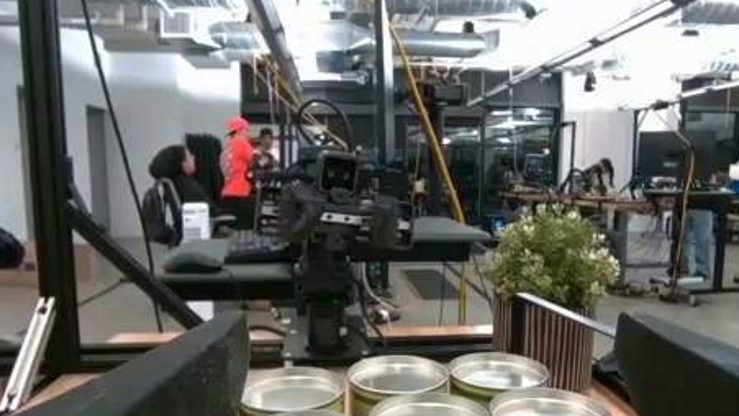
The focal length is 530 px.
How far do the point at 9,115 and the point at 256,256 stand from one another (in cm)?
491.1

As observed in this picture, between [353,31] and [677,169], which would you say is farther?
[353,31]

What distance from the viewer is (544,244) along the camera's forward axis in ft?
2.11

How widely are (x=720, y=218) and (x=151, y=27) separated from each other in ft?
16.79

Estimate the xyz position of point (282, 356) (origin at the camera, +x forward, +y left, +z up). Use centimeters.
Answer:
(74.4, 12.2, -21.0)

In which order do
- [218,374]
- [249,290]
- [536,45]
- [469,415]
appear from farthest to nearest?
[536,45] → [249,290] → [469,415] → [218,374]

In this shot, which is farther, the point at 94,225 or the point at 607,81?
the point at 607,81

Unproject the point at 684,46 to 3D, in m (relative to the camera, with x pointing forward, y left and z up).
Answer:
(5.104, -3.063, 1.568)

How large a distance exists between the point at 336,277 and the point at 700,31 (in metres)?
5.68

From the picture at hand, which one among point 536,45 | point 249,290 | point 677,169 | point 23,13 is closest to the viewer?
point 23,13

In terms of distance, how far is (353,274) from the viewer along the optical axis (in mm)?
756

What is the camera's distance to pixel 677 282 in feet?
13.52

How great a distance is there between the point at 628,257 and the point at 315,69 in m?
3.43

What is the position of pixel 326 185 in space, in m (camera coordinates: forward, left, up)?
(0.649, 0.051, 0.026)

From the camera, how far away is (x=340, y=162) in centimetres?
64.5

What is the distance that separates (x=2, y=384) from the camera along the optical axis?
71.2cm

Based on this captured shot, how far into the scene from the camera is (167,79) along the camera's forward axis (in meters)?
5.08

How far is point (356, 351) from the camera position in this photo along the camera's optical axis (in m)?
0.77

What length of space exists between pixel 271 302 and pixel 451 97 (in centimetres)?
72.3

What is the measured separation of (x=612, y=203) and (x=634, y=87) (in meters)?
1.53

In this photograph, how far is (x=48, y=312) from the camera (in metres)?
0.72

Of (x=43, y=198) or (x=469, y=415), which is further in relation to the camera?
(x=43, y=198)

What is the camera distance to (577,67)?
17.059 ft
